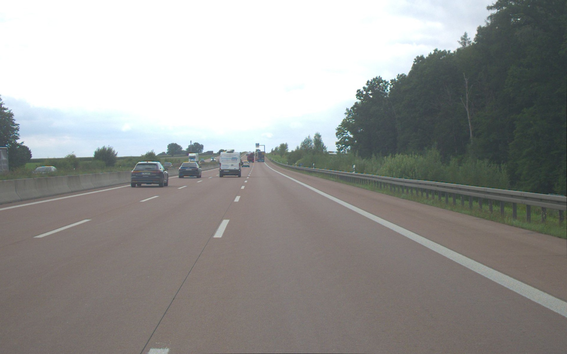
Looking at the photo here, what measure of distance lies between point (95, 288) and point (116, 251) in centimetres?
478

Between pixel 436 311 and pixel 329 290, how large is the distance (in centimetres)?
196

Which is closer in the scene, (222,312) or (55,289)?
(222,312)

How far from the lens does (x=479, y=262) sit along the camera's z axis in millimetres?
15241

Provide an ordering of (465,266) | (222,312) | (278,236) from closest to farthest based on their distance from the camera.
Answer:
(222,312) < (465,266) < (278,236)

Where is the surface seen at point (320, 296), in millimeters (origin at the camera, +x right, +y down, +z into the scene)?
(434, 1364, 11302)

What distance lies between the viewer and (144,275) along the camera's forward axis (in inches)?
527

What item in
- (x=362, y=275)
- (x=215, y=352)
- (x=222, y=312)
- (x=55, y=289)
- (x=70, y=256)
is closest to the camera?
(x=215, y=352)

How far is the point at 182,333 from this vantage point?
8.91 meters

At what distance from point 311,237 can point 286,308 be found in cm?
921

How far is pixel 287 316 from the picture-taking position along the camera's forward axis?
32.5 ft

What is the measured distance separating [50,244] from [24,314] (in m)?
8.11

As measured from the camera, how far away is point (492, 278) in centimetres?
1320

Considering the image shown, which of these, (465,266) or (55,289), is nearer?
(55,289)

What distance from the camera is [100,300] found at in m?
11.0

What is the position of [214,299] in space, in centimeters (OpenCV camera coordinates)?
(-73, 137, 1105)

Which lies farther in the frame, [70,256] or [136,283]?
[70,256]

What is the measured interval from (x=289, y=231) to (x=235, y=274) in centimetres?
812

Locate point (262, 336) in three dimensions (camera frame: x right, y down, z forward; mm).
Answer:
(-164, 1420, 8861)

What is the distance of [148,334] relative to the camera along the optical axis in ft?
29.1

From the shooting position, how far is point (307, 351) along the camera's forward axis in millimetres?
8166

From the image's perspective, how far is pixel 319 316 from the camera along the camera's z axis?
32.5ft

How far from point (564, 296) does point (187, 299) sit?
14.1 ft
